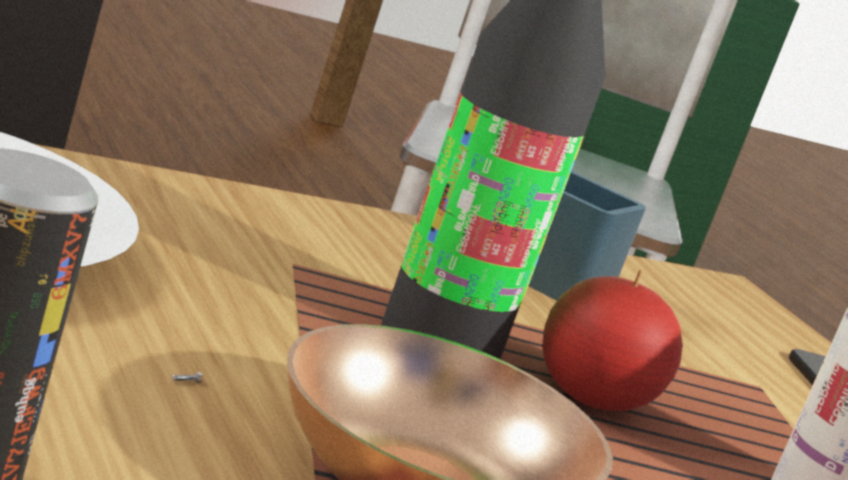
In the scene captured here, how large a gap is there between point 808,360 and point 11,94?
1.925 m

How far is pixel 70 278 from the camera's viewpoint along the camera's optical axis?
54.3cm

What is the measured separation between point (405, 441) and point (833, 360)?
0.246 metres

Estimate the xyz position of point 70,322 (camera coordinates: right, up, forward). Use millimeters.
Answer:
(-181, -42, 752)

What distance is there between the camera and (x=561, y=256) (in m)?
1.040

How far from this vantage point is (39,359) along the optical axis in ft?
1.793

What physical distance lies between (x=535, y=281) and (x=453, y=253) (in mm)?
222

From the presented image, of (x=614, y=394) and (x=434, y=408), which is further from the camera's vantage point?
(x=614, y=394)

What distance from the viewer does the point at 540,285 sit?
1051 mm

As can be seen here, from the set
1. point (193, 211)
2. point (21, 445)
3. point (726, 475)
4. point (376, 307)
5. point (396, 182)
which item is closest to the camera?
point (21, 445)

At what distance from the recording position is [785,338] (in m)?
1.144

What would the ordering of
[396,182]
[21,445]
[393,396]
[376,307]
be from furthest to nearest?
1. [396,182]
2. [376,307]
3. [393,396]
4. [21,445]

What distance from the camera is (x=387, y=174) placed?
3.766 metres

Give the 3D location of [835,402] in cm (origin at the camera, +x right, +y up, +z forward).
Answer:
(22.4, -8.8, 79.7)

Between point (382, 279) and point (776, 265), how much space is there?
11.155ft

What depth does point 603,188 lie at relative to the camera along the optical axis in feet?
3.577

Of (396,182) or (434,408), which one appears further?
(396,182)

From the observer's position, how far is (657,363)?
839mm

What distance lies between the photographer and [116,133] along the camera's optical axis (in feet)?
10.968

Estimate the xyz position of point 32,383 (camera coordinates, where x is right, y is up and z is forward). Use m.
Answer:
(-0.147, -0.054, 0.549)

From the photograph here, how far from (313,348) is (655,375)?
228 millimetres

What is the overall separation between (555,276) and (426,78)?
4106 millimetres
